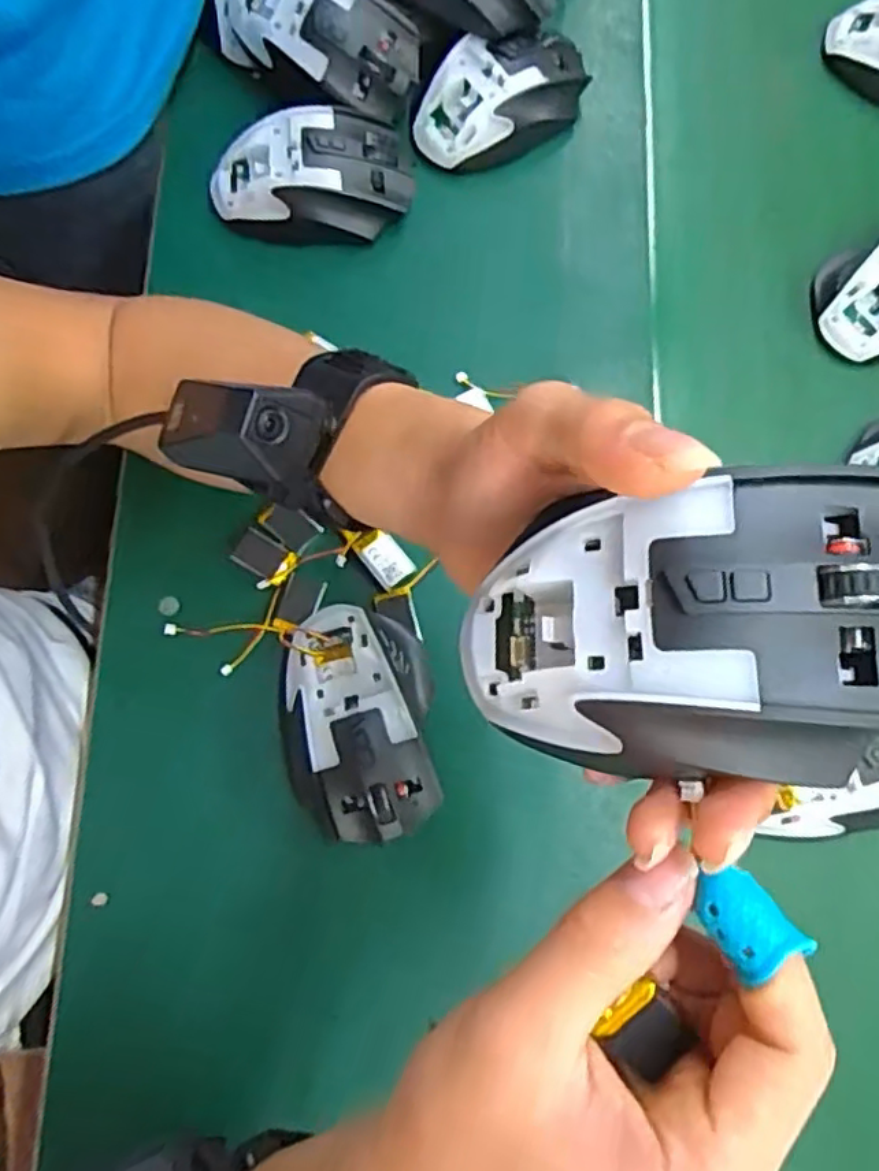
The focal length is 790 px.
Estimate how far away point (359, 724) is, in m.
0.373
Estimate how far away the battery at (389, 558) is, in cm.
42.7
